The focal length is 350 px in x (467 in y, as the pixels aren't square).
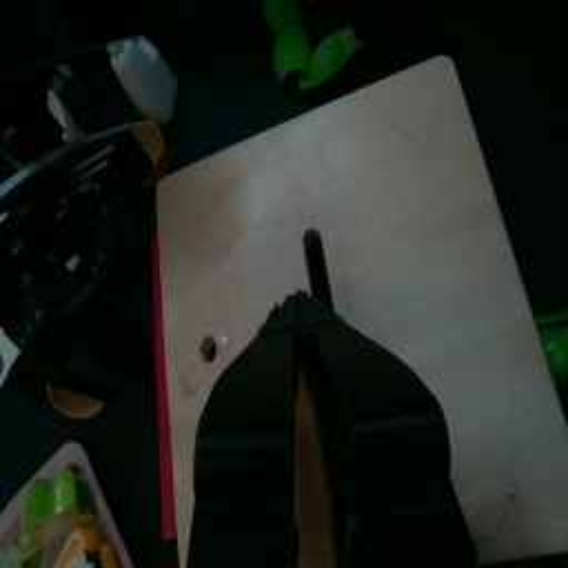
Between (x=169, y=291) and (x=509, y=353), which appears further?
(x=169, y=291)

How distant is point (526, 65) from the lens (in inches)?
9.46

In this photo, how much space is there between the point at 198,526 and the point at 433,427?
0.050 metres

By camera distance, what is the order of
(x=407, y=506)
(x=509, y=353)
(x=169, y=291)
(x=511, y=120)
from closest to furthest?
(x=407, y=506), (x=509, y=353), (x=169, y=291), (x=511, y=120)

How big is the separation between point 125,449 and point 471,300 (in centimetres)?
25.0

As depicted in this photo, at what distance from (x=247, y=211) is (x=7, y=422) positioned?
28.3 cm

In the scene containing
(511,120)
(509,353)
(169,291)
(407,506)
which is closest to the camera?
(407,506)

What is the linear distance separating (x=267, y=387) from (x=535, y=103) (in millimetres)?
253

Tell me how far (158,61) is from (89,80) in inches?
4.16

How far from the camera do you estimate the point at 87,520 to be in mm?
253

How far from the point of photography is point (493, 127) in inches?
9.34

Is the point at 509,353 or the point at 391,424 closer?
the point at 391,424

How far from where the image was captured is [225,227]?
0.537 ft

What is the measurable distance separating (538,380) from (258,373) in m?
0.098

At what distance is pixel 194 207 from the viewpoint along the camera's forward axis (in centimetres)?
17.1

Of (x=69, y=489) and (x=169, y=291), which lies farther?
(x=69, y=489)

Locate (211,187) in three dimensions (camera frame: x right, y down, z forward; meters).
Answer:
(-0.036, -0.035, 0.170)

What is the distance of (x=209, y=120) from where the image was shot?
0.995 feet

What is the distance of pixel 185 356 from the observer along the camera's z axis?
15.6cm

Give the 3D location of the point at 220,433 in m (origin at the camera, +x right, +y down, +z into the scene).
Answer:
(-0.013, 0.023, 0.072)

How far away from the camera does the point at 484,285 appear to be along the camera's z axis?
129 mm

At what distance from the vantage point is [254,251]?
0.157m

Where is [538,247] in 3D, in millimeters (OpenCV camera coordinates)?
(157, -17, 215)
